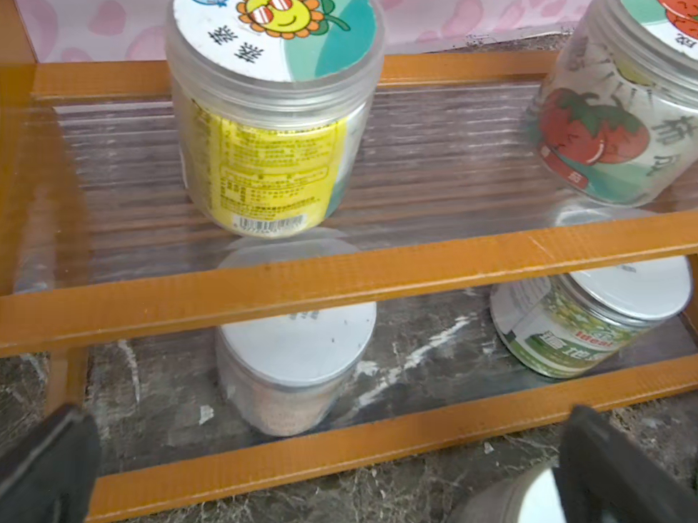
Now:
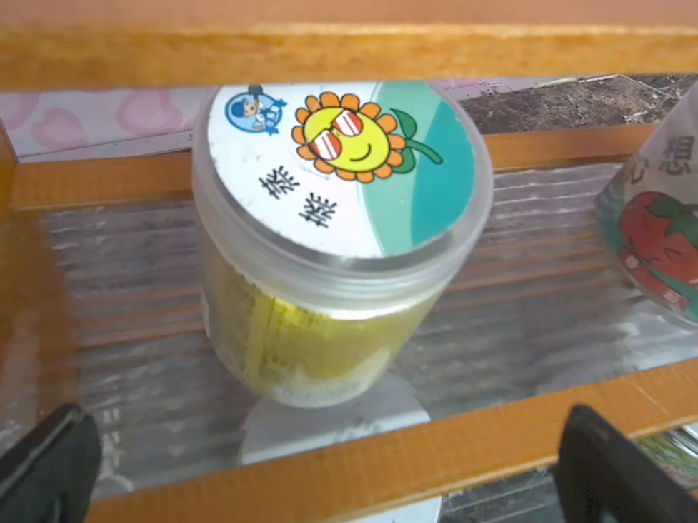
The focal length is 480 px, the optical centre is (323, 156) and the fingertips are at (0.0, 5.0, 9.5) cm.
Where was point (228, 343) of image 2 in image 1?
[199, 185]
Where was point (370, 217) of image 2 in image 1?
[287, 58]
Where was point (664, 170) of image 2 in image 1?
[567, 69]
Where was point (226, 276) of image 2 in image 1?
[190, 116]
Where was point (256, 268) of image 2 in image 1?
[204, 92]
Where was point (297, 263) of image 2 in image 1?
[231, 83]
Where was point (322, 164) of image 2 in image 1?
[256, 26]
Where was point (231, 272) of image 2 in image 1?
[192, 107]
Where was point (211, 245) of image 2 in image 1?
[177, 86]
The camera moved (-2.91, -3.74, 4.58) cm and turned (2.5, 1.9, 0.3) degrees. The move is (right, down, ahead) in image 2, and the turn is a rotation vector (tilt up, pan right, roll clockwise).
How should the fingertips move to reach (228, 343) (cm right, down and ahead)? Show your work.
Same point in image 1: (199, 185)
Lens distortion: small
Corrected for the turn = (199, 185) rotated by (-2.5, -1.9, -0.3) degrees = (182, 207)
Disparity in y = 207 − 343 = -136 px
Pixels from centre = 207 − 156 = 51 px
Depth = (focal length × move down − pixels from centre × move ahead) ÷ disparity = (480 × (-3.74) − 51 × 4.58) ÷ (-136) = (-1795.2 − 233.58) ÷ (-136) = -2028.78 ÷ (-136) = 14.9 cm
Right of the camera ≈ -2.9 cm
Down from the camera ≈ 5.4 cm
From the fingertips = (right, down, depth) − fingertips = (-2.9, 5.4, 14.9) − (0.0, 5.0, 9.5) = (-2.9, 0.4, 5.4) cm
Is that point where the fingertips would close? no
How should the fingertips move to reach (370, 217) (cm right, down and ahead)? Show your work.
Same point in image 1: (287, 58)
Lens distortion: small, but non-square pixels can throw off triangulation
Depth by eye ≈ 11.6 cm
Right of the camera = (x − centre x) × depth ÷ focal length = (370 − 323) × 11.6 ÷ 480 = 1.1 cm
Down from the camera = (y − centre y) × depth ÷ focal length = (217 − 156) × 11.6 ÷ 480 = 1.5 cm
From the fingertips = (right, down, depth) − fingertips = (1.1, 1.5, 11.6) − (0.0, 5.0, 9.5) = (1.1, -3.5, 2.1) cm
Is that point where the fingertips would close? no
